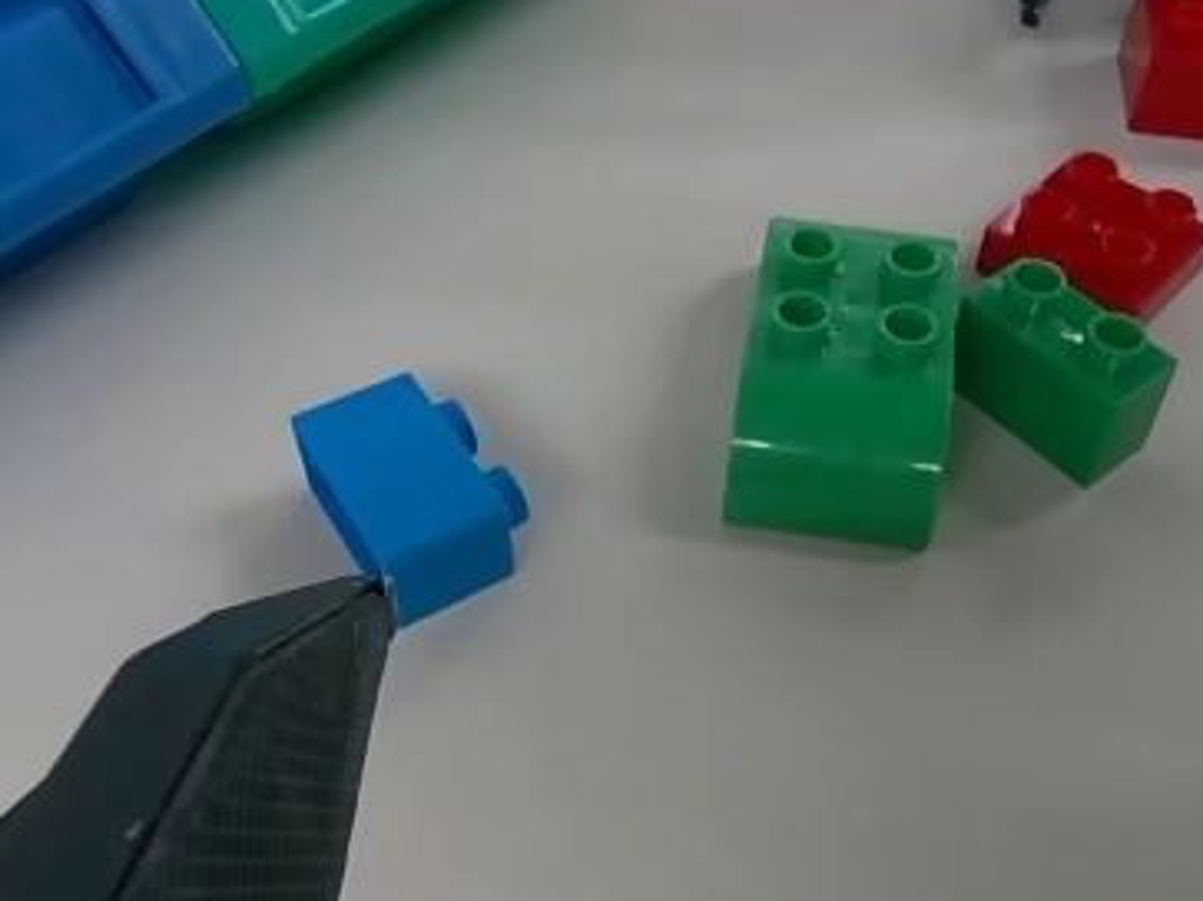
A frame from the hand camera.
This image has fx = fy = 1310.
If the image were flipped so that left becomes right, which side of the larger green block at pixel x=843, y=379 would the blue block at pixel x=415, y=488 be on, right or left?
right

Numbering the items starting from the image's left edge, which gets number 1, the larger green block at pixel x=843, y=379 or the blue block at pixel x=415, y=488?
the blue block

